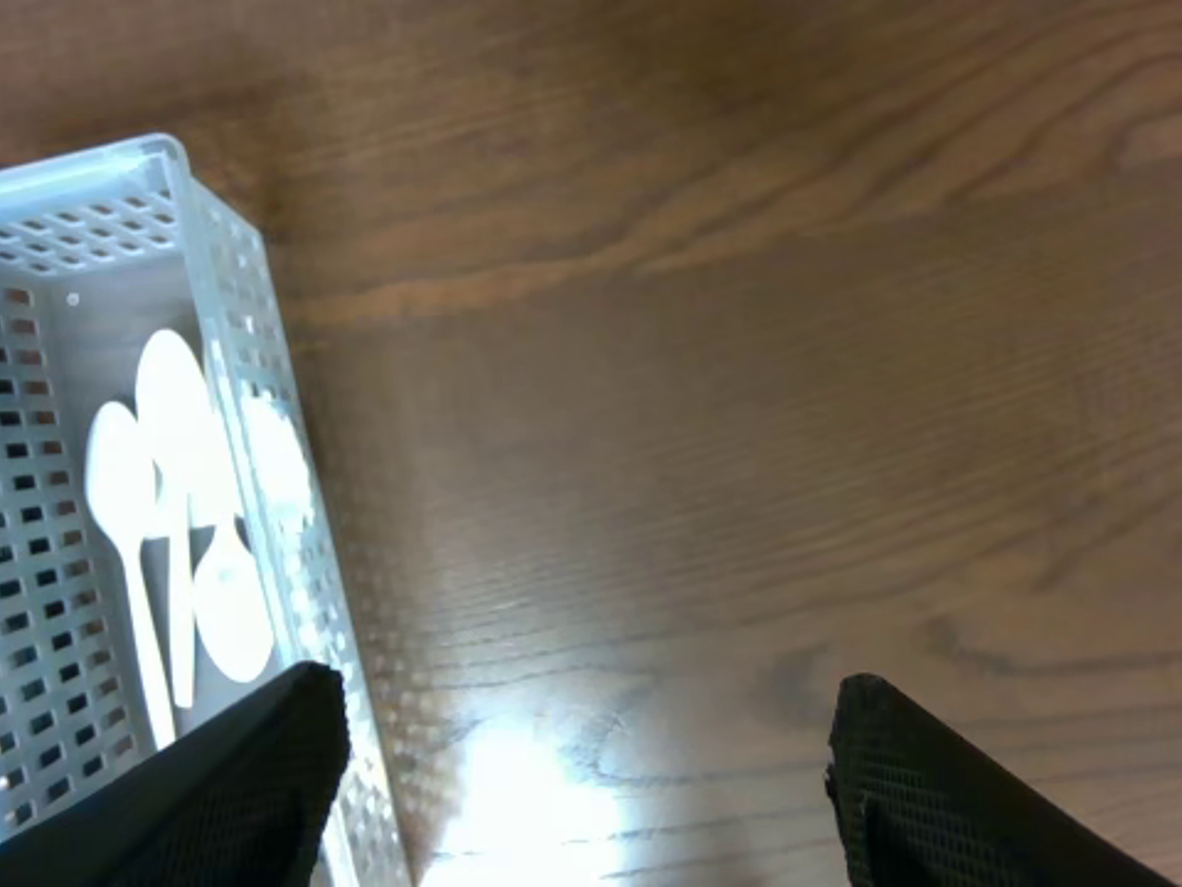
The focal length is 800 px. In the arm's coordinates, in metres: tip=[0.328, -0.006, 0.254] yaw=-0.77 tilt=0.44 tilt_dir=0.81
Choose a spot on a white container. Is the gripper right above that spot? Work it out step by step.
White container: at (25, 267)
Where the gripper would land: (586, 522)
Offset right in the image: about -0.240 m
Offset up in the image: about 0.108 m
Image right, in the arm's axes = (cos(yaw), sin(yaw)) = (cos(-0.77), sin(-0.77)) = (0.718, -0.696)
Image up, in the arm's axes = (-sin(yaw), cos(yaw)) = (0.696, 0.718)
Move = offset right * image right + offset up * image up = -0.240 * (0.718, -0.696) + 0.108 * (0.696, 0.718) = (-0.097, 0.245) m
New position = tip + move = (0.328, -0.006) + (-0.097, 0.245) = (0.231, 0.239) m
Distance to move = sqrt((-0.097)^2 + 0.245^2) = 0.264 m
Lined up (within 0.02 m)? 0.264 >= 0.02, so no
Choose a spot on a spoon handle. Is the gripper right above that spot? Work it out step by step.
Spoon handle: at (151, 664)
Where the gripper would land: (586, 522)
Offset right in the image: about -0.195 m
Offset up in the image: about -0.066 m
Image right, in the arm's axes = (cos(yaw), sin(yaw)) = (cos(-0.77), sin(-0.77)) = (0.718, -0.696)
Image up, in the arm's axes = (-sin(yaw), cos(yaw)) = (0.696, 0.718)
Move = offset right * image right + offset up * image up = -0.195 * (0.718, -0.696) + (-0.066) * (0.696, 0.718) = (-0.186, 0.088) m
New position = tip + move = (0.328, -0.006) + (-0.186, 0.088) = (0.142, 0.082) m
Distance to move = sqrt((-0.186)^2 + 0.088^2) = 0.206 m
Lined up (within 0.02 m)? 0.206 >= 0.02, so no
